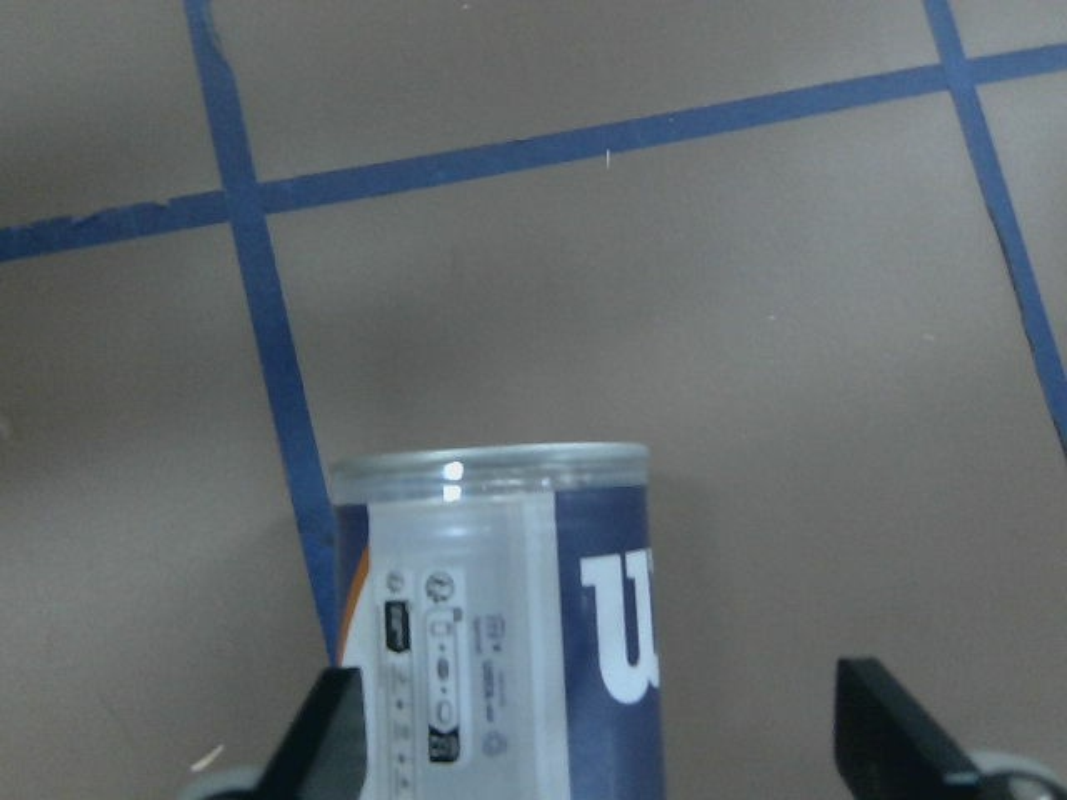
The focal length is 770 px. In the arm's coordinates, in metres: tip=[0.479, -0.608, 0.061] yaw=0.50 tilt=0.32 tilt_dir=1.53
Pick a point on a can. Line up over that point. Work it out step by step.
Can: pixel (494, 565)
Going straight down, the gripper lands at: (594, 681)
Gap right in the picture ~ -0.022 m
Gap up in the picture ~ 0.025 m
Picture right, in the arm's axes = (cos(yaw), sin(yaw)) = (cos(0.50), sin(0.50)) = (0.878, 0.479)
Picture up, in the arm's axes = (-sin(yaw), cos(yaw)) = (-0.479, 0.878)
Move = gap right * picture right + gap up * picture up = -0.022 * (0.878, 0.479) + 0.025 * (-0.479, 0.878) = (-0.031, 0.011) m
New position = tip + move = (0.479, -0.608) + (-0.031, 0.011) = (0.448, -0.597) m
Distance to move = sqrt((-0.031)**2 + 0.011**2) = 0.033 m
Lined up before the move (within 0.02 m)? 0.033 >= 0.02, so no
